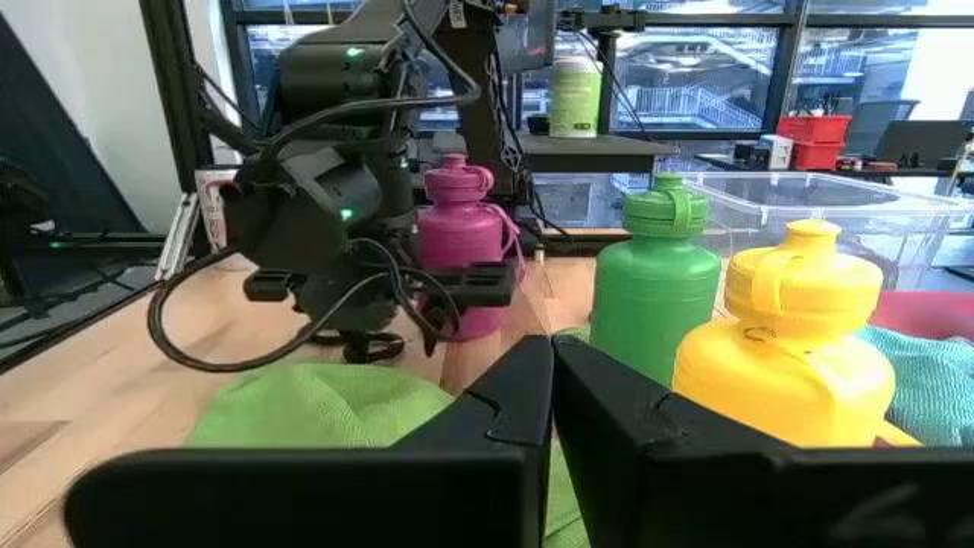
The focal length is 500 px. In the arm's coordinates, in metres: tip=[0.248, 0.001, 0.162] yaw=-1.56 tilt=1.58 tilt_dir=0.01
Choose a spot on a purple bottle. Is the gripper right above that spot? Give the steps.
Purple bottle: at (461, 242)
Spot straight below the gripper: below the picture
Gap right in the picture ≈ -0.032 m
Gap up in the picture ≈ 0.298 m
Picture right, in the arm's axes = (cos(yaw), sin(yaw)) = (cos(-1.56), sin(-1.56)) = (0.011, -1.000)
Picture up, in the arm's axes = (-sin(yaw), cos(yaw)) = (1.000, 0.011)
Move = gap right * picture right + gap up * picture up = -0.032 * (0.011, -1.000) + 0.298 * (1.000, 0.011) = (0.298, 0.035) m
Goal = tip + move = (0.248, 0.001) + (0.298, 0.035) = (0.546, 0.036) m
Distance to move = sqrt(0.298^2 + 0.035^2) = 0.300 m
Lined up (within 0.02 m)? 0.300 >= 0.02, so no
